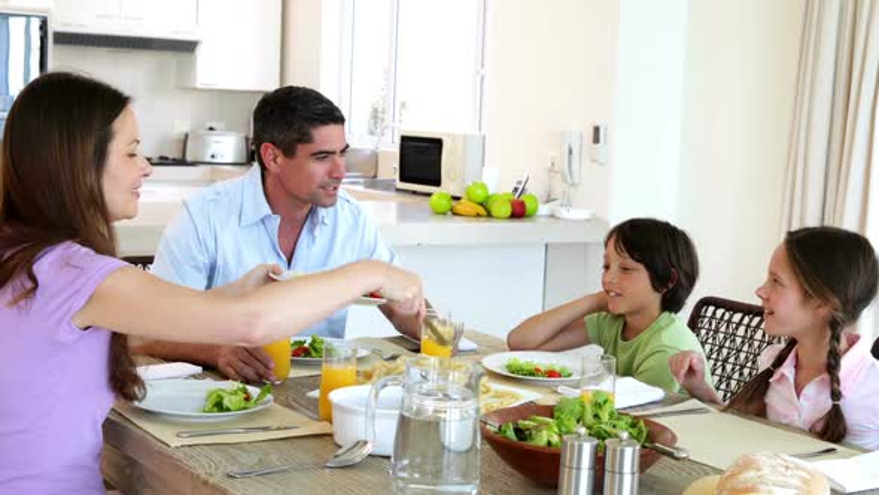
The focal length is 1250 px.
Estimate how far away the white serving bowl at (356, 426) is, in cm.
183.6
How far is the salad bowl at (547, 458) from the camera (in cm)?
168.2
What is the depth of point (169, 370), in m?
2.287
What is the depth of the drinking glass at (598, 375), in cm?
192.2
